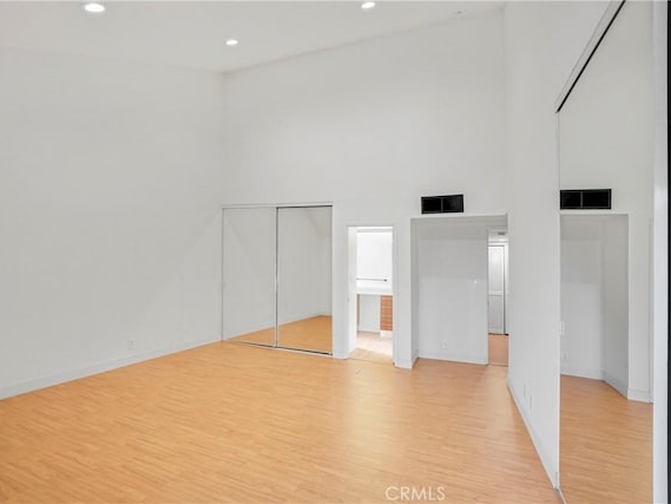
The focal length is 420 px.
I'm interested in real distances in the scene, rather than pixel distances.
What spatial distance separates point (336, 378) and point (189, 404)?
1.88 meters

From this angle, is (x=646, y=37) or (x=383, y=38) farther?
(x=383, y=38)

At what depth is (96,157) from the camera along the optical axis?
5.52 m

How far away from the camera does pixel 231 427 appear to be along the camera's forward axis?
3.90 meters

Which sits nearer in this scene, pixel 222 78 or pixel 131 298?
pixel 131 298

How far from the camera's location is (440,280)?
6373mm

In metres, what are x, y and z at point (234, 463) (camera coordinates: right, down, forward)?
(-0.80, 1.66, 3.25)

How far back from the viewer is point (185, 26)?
5.12 m

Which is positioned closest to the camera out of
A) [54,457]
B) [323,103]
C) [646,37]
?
[646,37]

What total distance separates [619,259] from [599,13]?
3.86 feet

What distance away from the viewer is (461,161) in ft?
18.6

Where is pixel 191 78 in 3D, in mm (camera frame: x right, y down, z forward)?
(-2389, -2877, 6858)

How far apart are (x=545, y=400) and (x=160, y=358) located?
17.6ft

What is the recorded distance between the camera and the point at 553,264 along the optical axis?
2.86 meters

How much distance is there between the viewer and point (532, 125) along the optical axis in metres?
3.70

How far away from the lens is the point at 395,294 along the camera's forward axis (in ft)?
19.6

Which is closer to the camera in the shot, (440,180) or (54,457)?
(54,457)

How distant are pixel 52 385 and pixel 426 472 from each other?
457 cm

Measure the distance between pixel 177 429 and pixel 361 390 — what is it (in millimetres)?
2122

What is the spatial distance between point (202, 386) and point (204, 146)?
409 cm

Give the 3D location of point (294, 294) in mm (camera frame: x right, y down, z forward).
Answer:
(-754, 772, 7566)

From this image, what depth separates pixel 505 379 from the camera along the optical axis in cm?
545

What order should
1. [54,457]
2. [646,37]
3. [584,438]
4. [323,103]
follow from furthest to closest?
[323,103], [54,457], [584,438], [646,37]
